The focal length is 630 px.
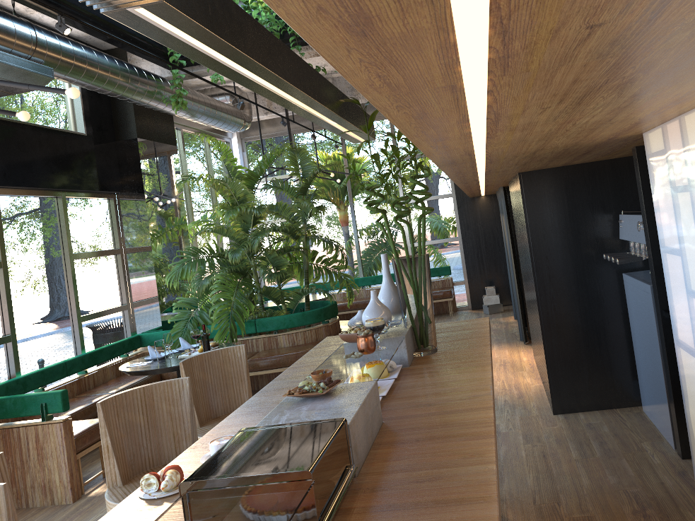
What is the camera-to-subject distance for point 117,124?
8.11m

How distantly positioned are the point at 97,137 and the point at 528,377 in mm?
5709

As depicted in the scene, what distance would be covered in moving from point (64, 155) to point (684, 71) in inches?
274

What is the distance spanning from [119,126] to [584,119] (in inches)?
280

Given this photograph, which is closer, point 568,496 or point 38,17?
point 568,496

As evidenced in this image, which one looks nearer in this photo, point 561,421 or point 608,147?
point 608,147

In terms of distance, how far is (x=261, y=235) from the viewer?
7799 millimetres

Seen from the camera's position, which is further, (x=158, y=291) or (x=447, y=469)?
(x=158, y=291)

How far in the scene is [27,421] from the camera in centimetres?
524

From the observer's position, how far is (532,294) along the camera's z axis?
5.55 m

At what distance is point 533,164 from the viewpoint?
4.26 metres

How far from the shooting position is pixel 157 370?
236 inches

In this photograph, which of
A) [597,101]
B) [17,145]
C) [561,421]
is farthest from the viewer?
[17,145]

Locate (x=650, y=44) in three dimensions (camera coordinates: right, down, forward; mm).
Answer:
(584, -416, 1136)

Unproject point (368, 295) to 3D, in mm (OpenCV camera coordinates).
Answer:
(390, 649, 11757)

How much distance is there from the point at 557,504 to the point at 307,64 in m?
2.86

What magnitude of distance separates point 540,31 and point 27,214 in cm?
678

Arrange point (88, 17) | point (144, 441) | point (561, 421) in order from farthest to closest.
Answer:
point (88, 17), point (561, 421), point (144, 441)

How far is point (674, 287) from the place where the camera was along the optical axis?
2912mm

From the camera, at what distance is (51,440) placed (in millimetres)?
5131

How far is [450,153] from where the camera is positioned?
274cm

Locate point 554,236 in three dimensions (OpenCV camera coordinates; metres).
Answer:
(1.71, -0.19, 5.06)

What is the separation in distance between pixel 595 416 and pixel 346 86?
7.53m
